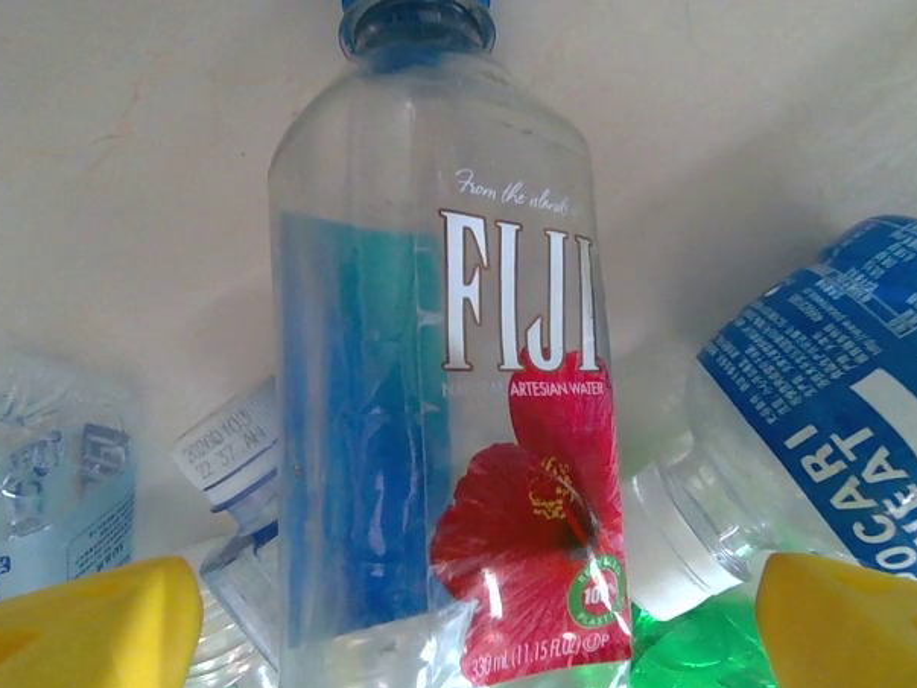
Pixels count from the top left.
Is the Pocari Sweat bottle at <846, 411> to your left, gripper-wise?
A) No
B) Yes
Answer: A
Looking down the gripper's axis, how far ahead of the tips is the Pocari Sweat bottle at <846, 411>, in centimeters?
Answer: 1.5 centimeters
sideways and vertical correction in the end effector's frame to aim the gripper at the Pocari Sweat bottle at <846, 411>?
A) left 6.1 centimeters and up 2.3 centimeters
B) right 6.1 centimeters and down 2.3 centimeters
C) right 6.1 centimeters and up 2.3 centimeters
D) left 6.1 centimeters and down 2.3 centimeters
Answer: C
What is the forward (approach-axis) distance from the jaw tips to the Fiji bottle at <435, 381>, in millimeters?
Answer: 7 millimeters
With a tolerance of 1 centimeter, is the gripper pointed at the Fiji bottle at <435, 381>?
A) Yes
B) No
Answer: B
